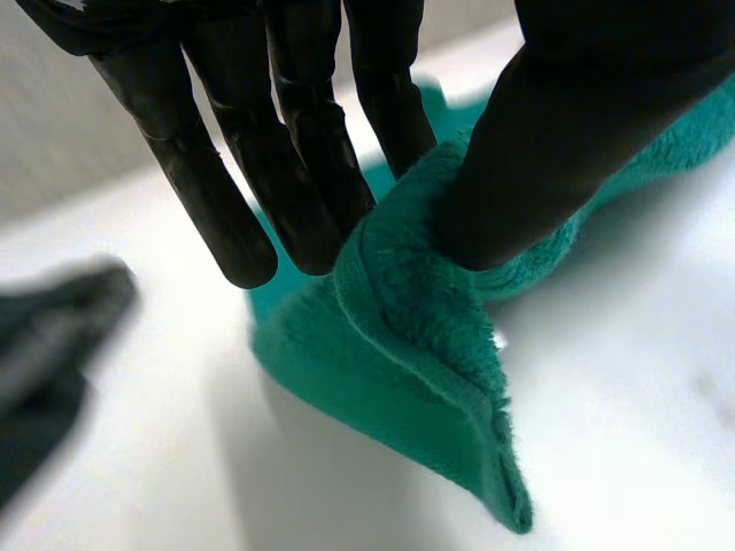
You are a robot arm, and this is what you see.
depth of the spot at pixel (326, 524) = 8.6 inches
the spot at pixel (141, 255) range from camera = 17.0 inches
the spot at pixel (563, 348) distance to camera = 10.2 inches
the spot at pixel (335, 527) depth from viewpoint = 8.5 inches
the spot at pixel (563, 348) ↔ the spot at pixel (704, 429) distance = 2.9 inches
